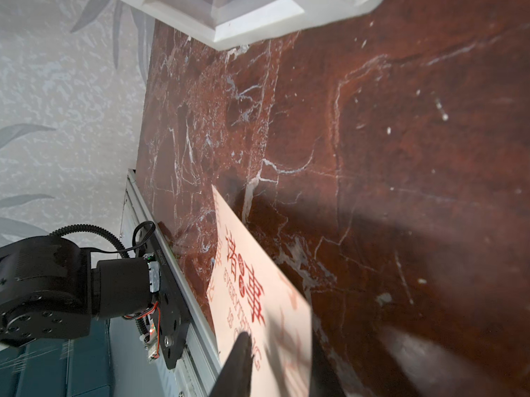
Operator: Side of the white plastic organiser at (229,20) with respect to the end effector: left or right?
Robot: left
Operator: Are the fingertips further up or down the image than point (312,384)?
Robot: up
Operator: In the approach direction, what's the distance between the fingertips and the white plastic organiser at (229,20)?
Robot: 6.3 inches
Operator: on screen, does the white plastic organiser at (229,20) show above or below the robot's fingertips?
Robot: above
